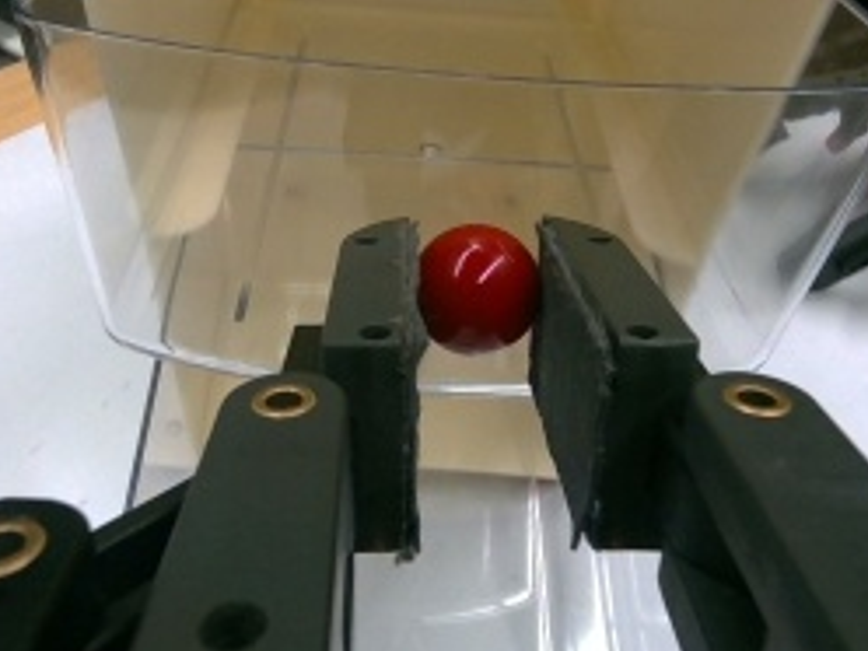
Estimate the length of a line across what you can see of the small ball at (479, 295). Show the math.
Physical size ≈ 1.7 cm
Edges: (479, 225), (479, 351)
Size in pixels = 351 - 225 = 126 px
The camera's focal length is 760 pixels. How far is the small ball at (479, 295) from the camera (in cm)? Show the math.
Distance = focal length · physical size / size in pixels = 760 · 1.7 / 126 = 10.3 cm
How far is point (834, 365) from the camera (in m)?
0.296
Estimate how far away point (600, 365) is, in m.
0.080
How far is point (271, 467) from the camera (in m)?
0.064
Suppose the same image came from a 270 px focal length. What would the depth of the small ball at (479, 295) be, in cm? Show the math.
Distance = focal length · physical size / size in pixels = 270 · 1.7 / 126 = 3.6 cm
